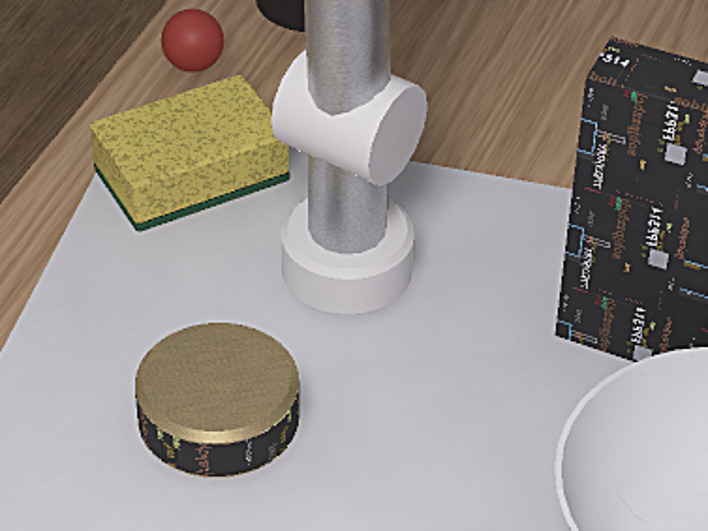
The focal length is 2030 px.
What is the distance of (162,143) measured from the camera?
117.2 centimetres

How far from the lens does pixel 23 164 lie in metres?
2.199

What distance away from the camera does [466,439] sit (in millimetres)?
1061

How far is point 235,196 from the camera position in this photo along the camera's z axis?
119.0cm

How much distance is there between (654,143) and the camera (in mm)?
999

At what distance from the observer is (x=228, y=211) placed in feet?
3.891

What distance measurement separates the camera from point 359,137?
103.7 cm

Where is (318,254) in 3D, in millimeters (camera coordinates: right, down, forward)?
(-20, -6, 1110)

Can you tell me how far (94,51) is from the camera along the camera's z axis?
7.691 ft

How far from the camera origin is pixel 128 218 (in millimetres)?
1176
